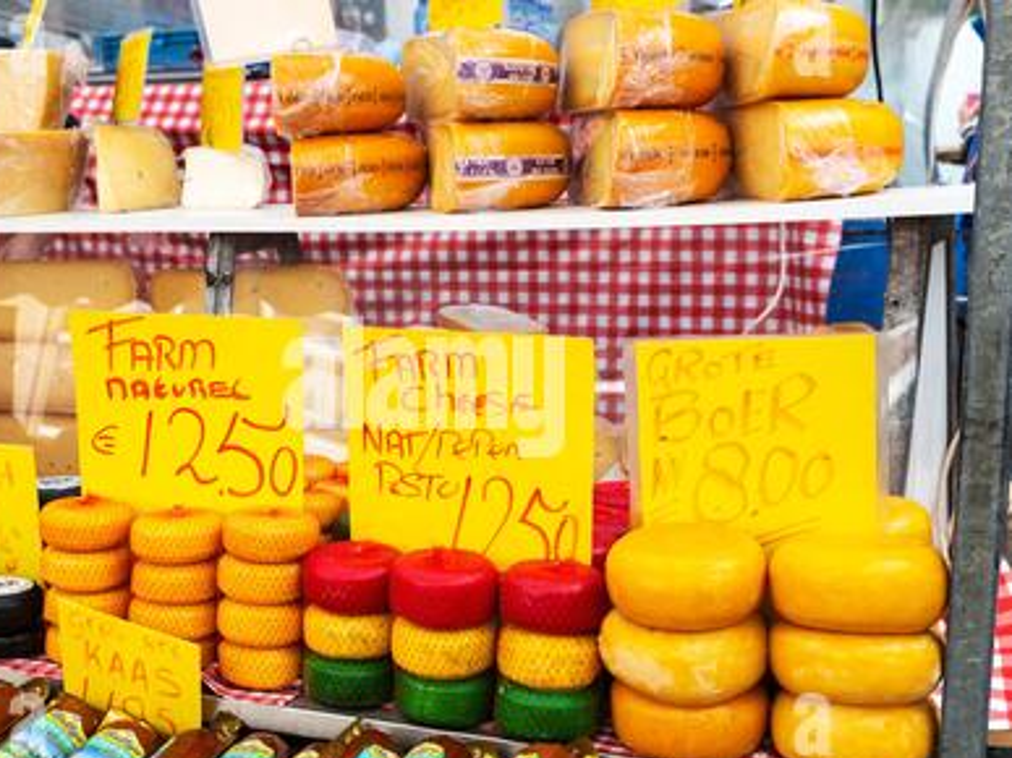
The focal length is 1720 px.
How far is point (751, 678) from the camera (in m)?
1.624
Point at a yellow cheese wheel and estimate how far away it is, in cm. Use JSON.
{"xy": [859, 584], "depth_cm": 157.0}
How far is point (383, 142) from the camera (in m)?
1.882
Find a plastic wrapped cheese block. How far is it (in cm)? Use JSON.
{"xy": [817, 147], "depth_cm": 170.2}
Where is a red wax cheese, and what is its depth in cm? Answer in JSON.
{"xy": [553, 597], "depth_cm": 165.8}
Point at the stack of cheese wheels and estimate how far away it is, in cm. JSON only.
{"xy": [859, 646], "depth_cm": 158.3}
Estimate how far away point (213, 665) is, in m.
1.858
